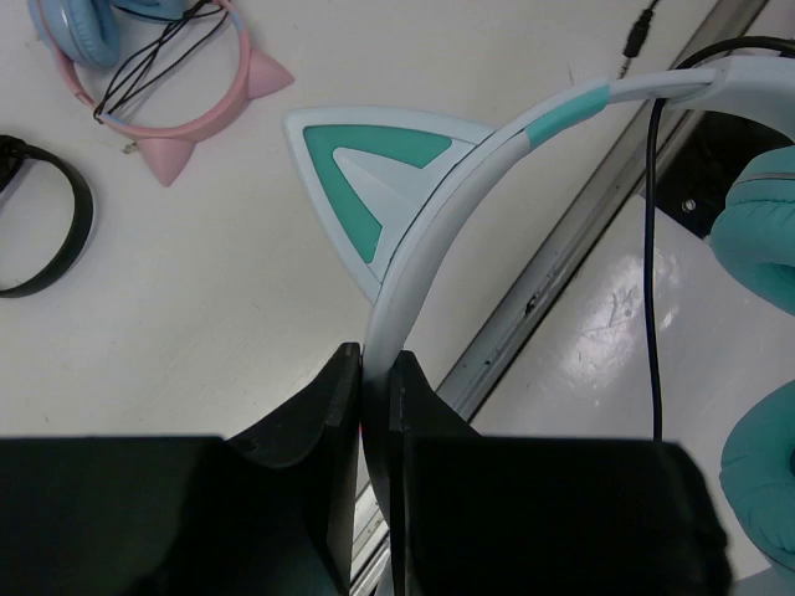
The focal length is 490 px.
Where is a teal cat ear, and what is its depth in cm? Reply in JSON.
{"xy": [370, 164], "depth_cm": 12.3}
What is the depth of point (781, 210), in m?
0.13
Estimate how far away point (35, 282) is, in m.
0.45
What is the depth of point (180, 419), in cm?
44.9
